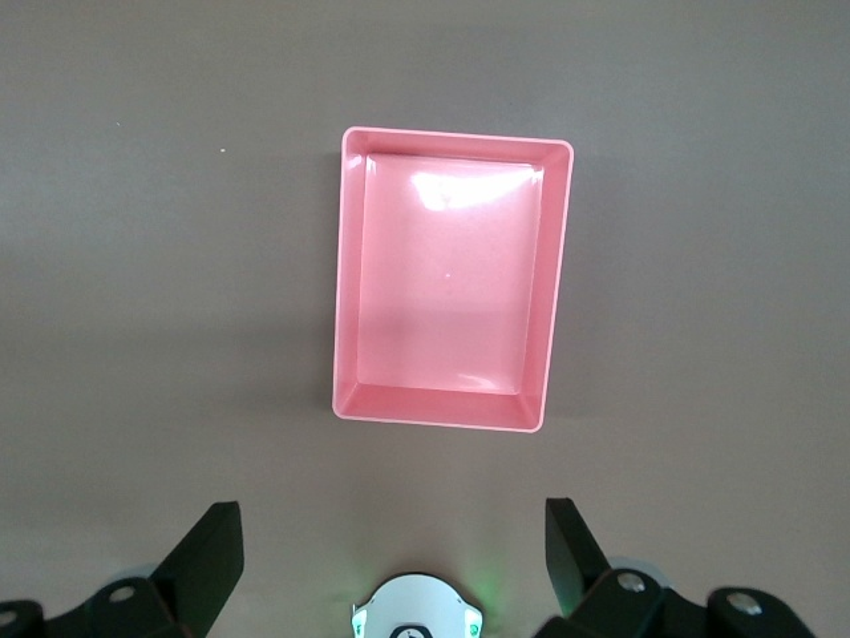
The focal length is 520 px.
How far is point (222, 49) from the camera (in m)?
0.611
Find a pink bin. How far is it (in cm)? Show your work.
Pixel: (453, 219)
Opposite edges: (339, 272), (556, 286)
Size in pixels = √((556 - 339)² + (286 - 272)²) = 217 px
Actual size ≈ 24.5 cm
Distance from the camera = focal length · actual size / size in pixels = 520 · 24.5 / 217 = 58.7 cm
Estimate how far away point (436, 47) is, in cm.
60.3
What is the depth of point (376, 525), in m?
0.725
